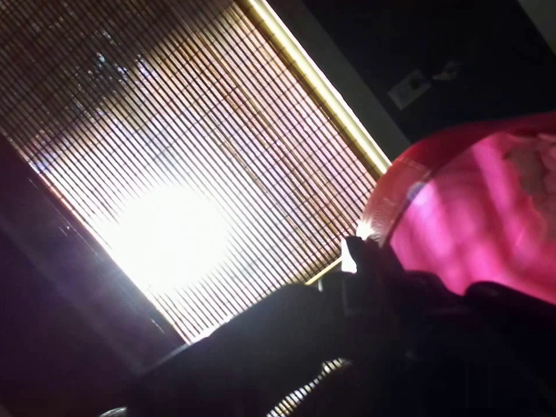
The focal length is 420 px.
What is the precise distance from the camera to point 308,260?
1374 millimetres

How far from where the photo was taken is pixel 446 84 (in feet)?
3.758

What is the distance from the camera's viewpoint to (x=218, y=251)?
1385mm

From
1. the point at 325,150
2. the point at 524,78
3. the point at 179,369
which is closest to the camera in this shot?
the point at 179,369

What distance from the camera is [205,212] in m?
1.366

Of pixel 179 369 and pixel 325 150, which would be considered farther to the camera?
pixel 325 150

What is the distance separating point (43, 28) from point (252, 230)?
2.852 feet

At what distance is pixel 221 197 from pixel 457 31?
2.666ft

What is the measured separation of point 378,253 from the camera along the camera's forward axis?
147 millimetres

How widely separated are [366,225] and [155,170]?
1.266 meters

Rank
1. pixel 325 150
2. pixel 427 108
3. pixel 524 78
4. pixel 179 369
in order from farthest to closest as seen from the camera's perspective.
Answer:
pixel 325 150, pixel 427 108, pixel 524 78, pixel 179 369

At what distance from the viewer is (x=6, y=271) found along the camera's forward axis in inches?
56.07

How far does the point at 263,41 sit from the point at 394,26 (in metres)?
0.377

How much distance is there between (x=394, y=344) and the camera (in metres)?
0.091

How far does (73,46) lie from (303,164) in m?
0.777

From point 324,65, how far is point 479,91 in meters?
0.425

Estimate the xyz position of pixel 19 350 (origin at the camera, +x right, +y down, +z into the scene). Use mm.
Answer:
(-872, 480, 1466)

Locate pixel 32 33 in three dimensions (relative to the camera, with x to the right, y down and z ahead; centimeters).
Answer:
(-73.5, -52.5, 130.2)

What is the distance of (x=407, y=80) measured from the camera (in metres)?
1.182

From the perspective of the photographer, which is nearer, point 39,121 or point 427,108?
point 427,108

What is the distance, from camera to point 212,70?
1.287 meters

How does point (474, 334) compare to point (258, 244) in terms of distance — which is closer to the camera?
point (474, 334)

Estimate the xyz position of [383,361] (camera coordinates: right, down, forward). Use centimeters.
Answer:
(2.1, 3.1, 8.5)
